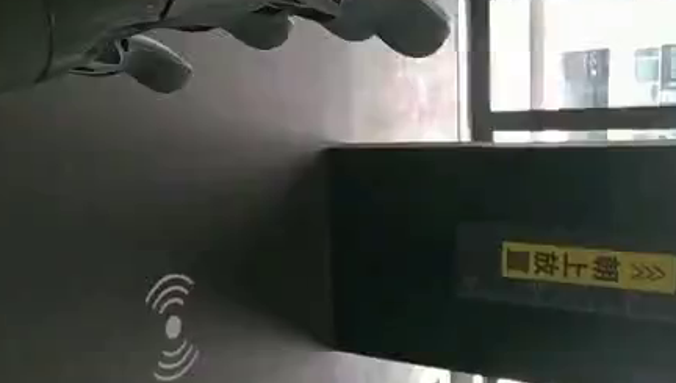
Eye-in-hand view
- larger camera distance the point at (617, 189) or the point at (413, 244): The point at (413, 244)
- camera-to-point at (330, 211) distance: 48.6 centimetres
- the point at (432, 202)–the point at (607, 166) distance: 10.7 centimetres
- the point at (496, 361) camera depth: 43.1 centimetres
